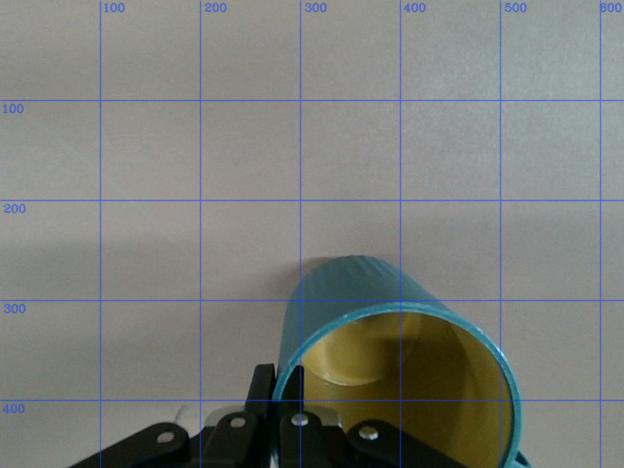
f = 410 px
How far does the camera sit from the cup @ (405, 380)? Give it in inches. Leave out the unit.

8

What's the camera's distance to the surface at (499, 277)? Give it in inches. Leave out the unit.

10

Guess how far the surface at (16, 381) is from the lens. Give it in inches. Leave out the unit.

10

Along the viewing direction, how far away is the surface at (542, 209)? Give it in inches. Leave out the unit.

10

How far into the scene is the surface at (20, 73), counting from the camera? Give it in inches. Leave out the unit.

9

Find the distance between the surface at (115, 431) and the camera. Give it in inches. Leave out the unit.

10

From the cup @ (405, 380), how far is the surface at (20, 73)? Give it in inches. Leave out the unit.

11

